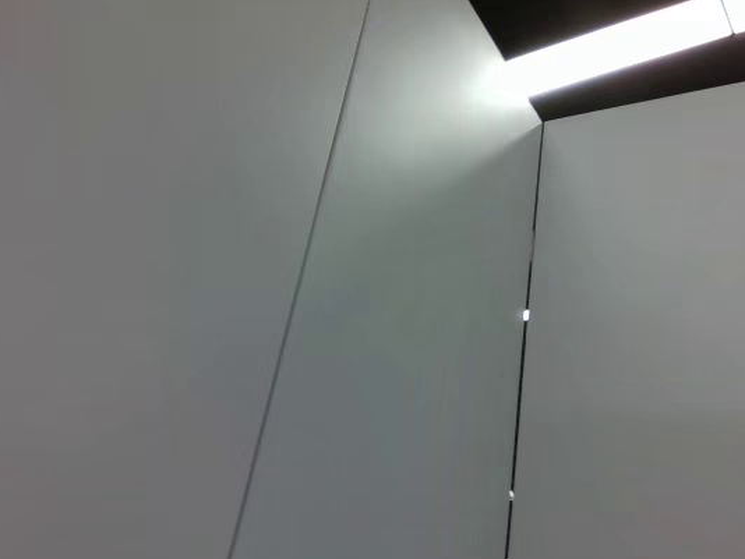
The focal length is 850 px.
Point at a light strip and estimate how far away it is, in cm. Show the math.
Position in the image: (632, 38)
Endpoints: (635, 18), (649, 61)
Span in the image = sqrt((649 - 635)^2 + (61 - 18)^2) = 45 px
Real span: about 14.9 cm
Depth = focal length * real span / span in the image = 850 * 14.9 / 45 = 281.4 cm
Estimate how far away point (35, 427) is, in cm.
42.4
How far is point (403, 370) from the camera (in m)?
0.73
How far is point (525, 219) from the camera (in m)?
1.04
